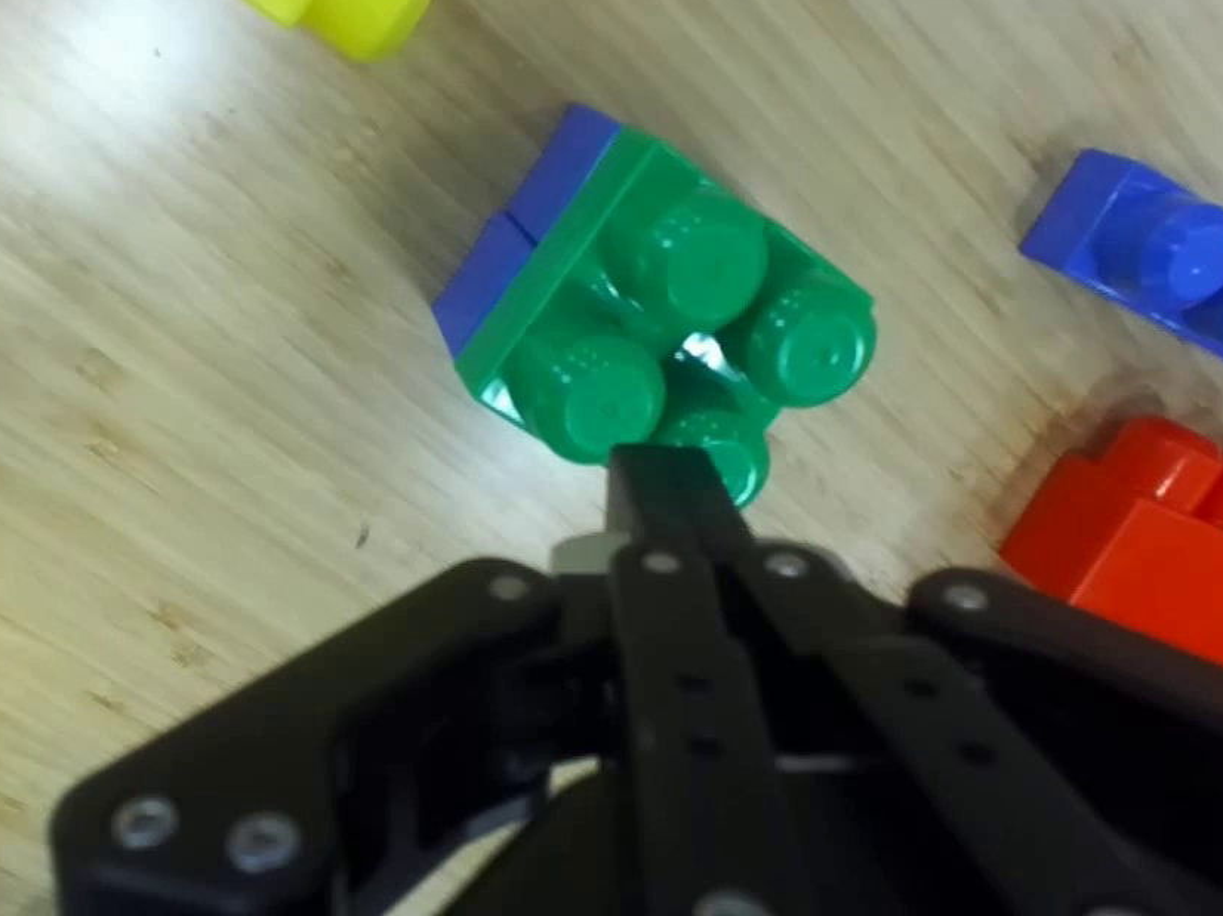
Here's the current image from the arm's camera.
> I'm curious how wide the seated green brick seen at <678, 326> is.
Around 6.1 cm
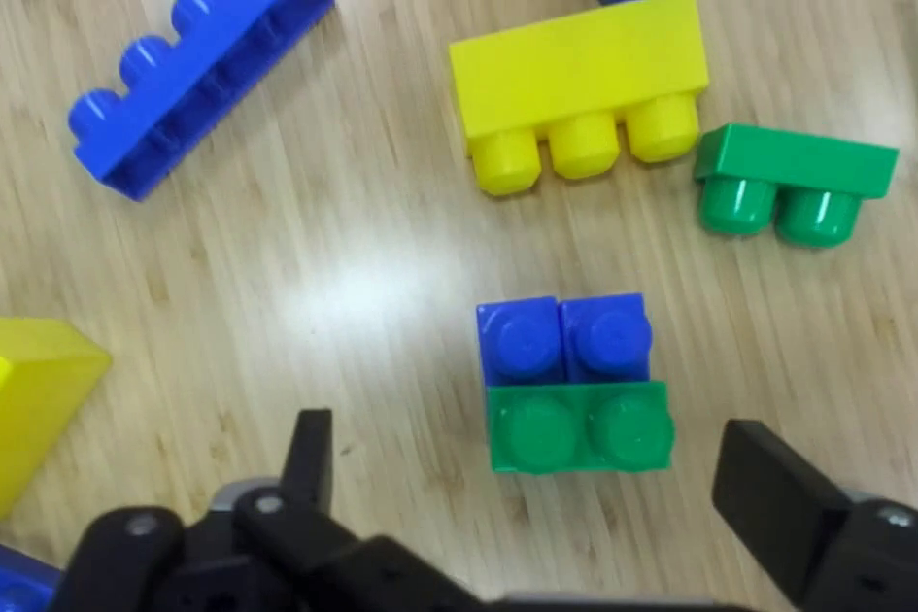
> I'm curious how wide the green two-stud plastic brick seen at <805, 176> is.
Around 4.2 cm
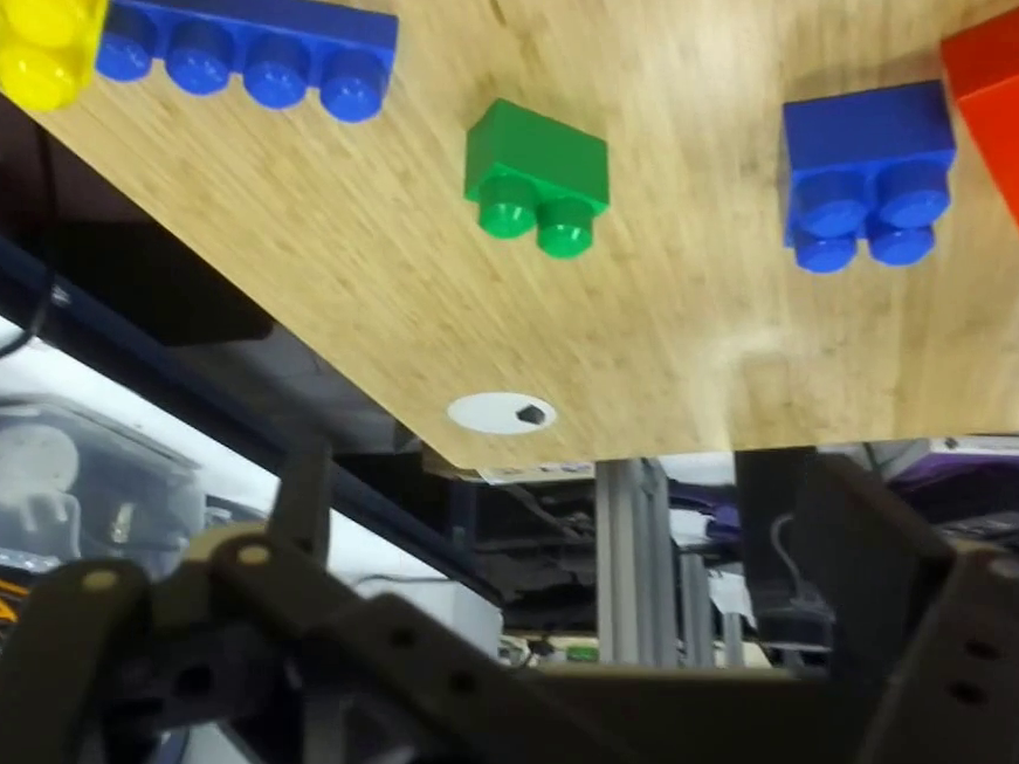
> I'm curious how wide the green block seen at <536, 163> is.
Around 7.0 cm
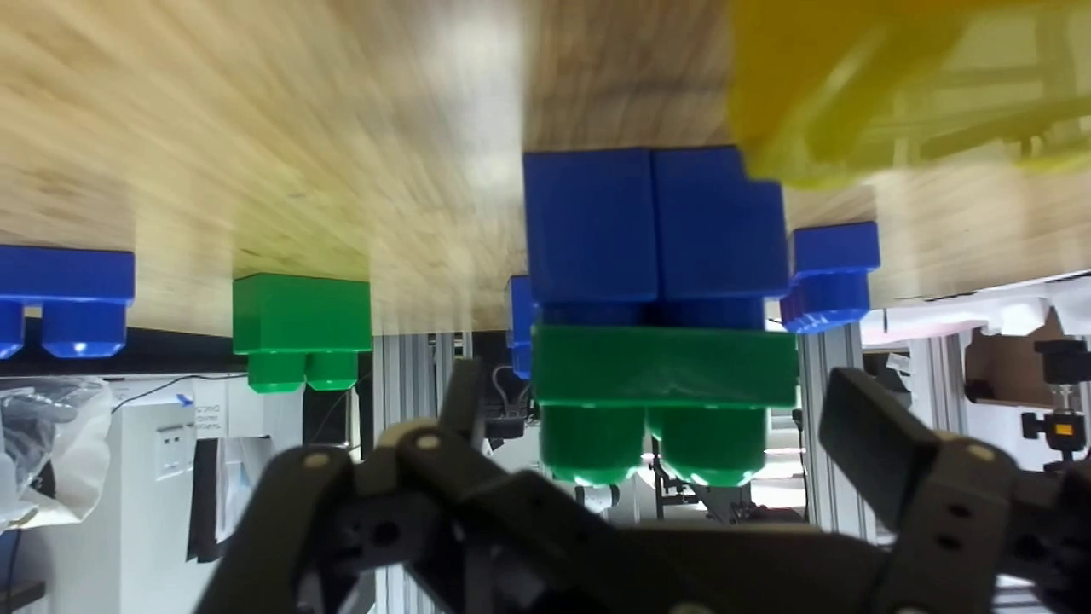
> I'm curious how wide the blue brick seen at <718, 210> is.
Around 2.8 cm
